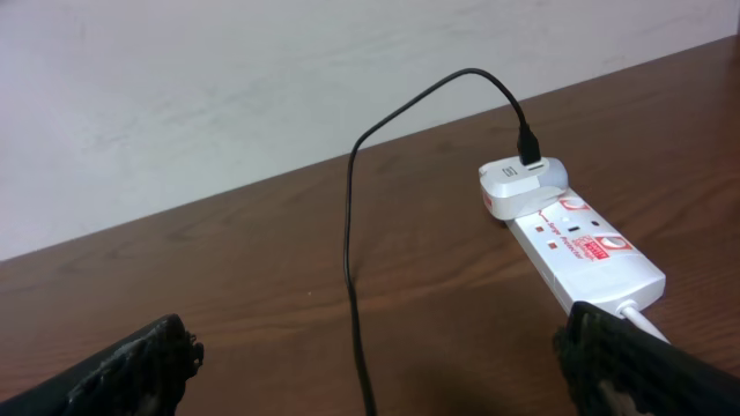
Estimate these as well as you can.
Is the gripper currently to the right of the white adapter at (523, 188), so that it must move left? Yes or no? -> No
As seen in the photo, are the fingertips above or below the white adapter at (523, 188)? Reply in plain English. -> In the photo, the fingertips are below the white adapter at (523, 188).
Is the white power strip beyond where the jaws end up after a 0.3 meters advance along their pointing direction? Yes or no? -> No
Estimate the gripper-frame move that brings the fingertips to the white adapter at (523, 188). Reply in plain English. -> Go 0.129 meters right, 0.045 meters down and 0.219 meters forward.
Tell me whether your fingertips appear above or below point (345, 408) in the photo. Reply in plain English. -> The fingertips appear above point (345, 408) in the photo.
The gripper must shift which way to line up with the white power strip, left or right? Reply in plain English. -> Right!
